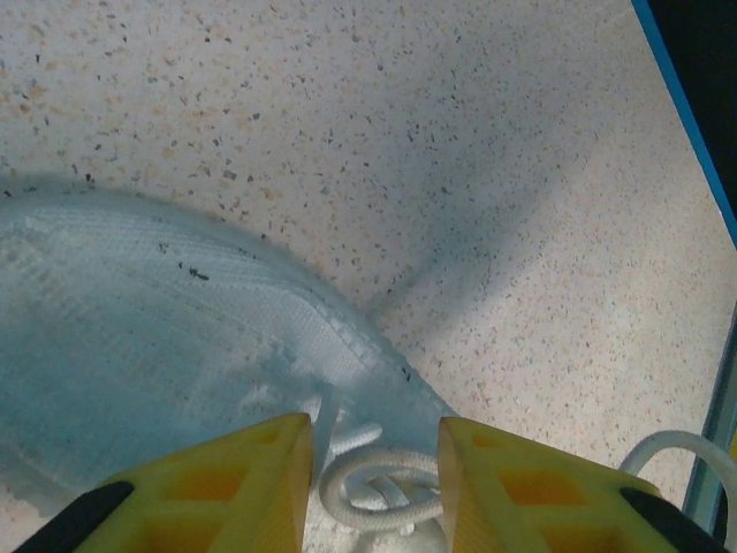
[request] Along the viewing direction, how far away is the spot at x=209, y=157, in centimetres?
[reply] approximately 15.9 cm
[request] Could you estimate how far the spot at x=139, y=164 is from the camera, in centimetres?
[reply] approximately 14.5 cm
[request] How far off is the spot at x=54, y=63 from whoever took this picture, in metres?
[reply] approximately 0.136 m
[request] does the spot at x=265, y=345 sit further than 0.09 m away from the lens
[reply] yes
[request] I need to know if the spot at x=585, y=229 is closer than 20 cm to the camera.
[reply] no
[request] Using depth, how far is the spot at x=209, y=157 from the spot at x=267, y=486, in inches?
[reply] approximately 5.0 in
